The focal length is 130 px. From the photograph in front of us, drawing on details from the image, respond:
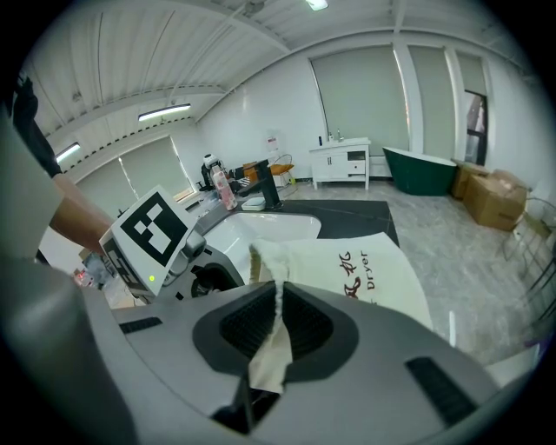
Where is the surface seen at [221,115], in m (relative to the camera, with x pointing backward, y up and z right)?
(-2.926, 2.964, -1.662)

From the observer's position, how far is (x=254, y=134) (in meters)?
2.86

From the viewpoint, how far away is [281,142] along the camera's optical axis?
2.68 m

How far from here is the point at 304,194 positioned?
2.36m

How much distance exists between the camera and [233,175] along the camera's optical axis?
3835mm

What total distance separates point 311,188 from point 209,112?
3840mm

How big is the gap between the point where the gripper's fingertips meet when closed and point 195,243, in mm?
95

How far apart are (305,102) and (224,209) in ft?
8.72

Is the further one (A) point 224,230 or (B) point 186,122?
(B) point 186,122

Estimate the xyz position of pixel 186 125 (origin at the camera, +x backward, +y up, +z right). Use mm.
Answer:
(-3255, 3169, -3133)

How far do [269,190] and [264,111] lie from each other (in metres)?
3.02

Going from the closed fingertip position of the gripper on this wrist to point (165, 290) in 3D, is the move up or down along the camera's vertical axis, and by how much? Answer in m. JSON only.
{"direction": "down", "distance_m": 0.022}

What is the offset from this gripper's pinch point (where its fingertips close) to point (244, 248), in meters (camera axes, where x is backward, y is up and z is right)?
(-0.414, -0.061, -0.139)

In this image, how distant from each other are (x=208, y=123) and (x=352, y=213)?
491.3cm

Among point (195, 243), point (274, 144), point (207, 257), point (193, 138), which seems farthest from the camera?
point (193, 138)

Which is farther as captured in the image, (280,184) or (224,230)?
(280,184)

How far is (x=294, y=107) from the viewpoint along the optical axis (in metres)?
2.10

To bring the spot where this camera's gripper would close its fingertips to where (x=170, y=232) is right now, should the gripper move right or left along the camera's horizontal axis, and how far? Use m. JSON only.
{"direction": "left", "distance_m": 0.104}

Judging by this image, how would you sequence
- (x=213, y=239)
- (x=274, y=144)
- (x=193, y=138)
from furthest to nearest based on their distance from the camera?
(x=193, y=138) > (x=274, y=144) > (x=213, y=239)

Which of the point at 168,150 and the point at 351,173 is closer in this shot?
the point at 351,173

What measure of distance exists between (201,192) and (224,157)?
1449 mm

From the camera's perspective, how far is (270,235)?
49.4 cm

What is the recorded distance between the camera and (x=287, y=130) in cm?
245.7

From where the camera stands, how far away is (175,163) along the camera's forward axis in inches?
134.07

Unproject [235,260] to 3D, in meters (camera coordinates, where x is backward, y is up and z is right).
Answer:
(-0.481, -0.155, -0.171)

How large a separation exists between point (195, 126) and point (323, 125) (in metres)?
4.25

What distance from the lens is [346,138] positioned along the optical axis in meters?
2.08
